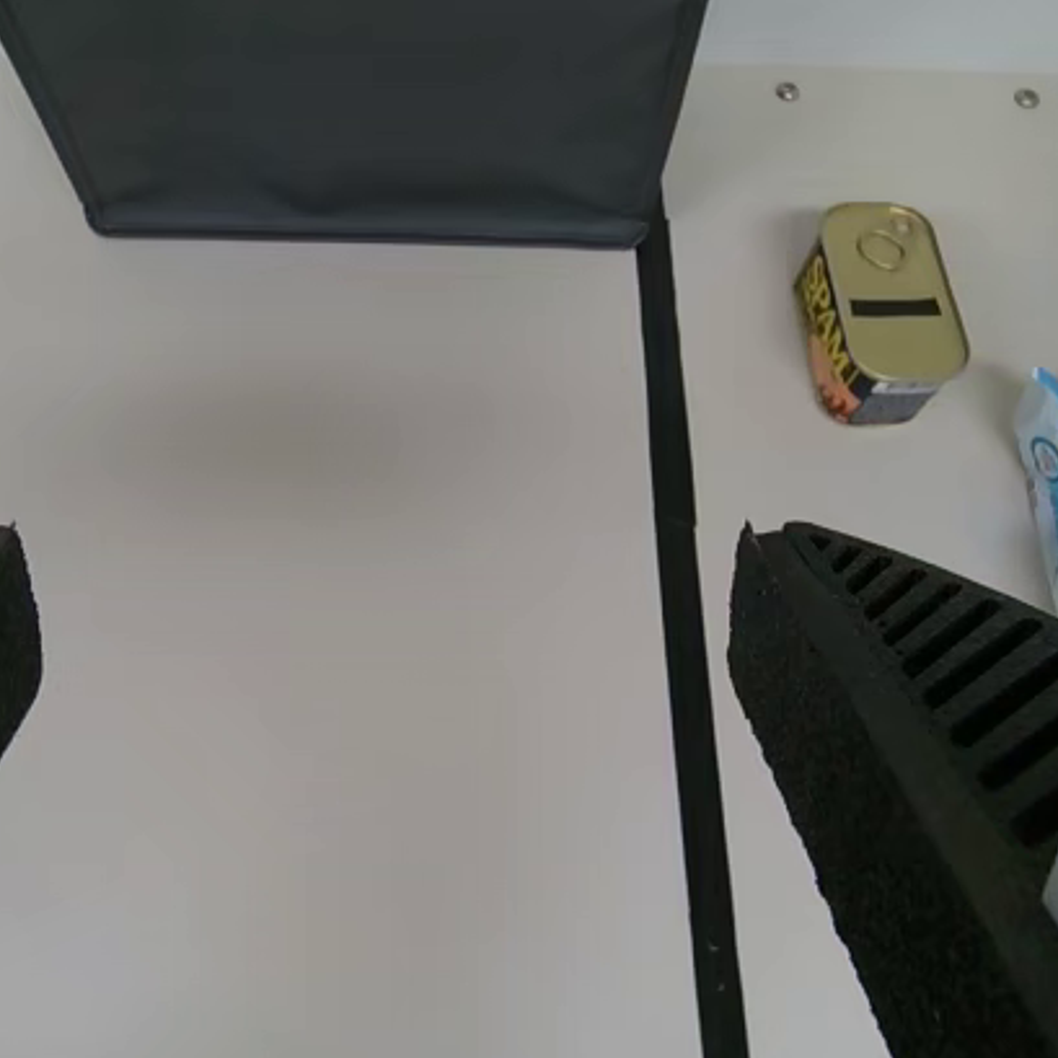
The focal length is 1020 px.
The true length of the small tin seen at (878, 303), not its pixel size, is 10.9 cm.
The distance from the camera to the black strip seen at (723, 1020) is 38.7 cm.
The z-distance from the camera to the dark bag seen at (257, 53) is 43.8 cm.
The distance of the small tin seen at (878, 303) from the black strip seen at (723, 1020) is about 31.6 cm.
